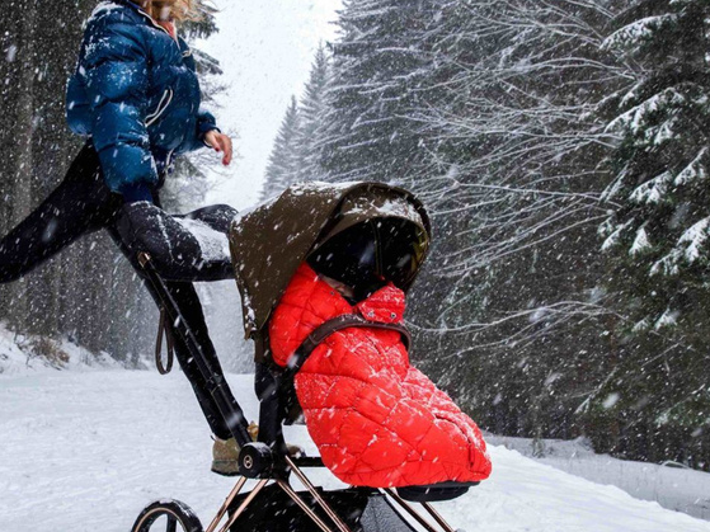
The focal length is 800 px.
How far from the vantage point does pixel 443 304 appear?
18.1 m

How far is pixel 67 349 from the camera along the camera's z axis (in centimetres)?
2351

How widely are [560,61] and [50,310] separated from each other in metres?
17.6

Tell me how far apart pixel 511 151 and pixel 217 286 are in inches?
2208

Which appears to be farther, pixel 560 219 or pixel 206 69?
pixel 206 69

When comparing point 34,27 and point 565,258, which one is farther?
point 34,27

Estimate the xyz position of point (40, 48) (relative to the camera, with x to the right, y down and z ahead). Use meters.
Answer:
(-8.35, -5.76, 20.72)

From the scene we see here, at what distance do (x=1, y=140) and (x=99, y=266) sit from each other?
38.4ft

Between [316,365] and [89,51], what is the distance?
5.04 feet

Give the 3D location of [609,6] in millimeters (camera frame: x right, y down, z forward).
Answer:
(4038, -4180, 13961)

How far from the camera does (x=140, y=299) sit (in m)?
53.6

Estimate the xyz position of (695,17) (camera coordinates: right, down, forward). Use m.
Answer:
(4.44, -3.28, 11.55)

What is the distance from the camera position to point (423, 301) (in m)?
22.1

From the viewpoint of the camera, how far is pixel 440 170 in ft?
58.0

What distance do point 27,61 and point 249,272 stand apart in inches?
772

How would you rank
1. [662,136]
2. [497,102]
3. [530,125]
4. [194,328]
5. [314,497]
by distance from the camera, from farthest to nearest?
1. [497,102]
2. [530,125]
3. [662,136]
4. [194,328]
5. [314,497]

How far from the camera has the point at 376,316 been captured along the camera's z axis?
2.47 metres

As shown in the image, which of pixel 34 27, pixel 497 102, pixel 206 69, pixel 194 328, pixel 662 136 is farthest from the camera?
pixel 206 69

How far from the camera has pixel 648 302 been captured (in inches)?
432

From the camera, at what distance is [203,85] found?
26.1m

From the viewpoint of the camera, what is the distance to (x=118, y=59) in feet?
9.49

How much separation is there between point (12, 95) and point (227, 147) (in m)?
19.8

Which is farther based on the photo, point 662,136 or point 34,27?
point 34,27
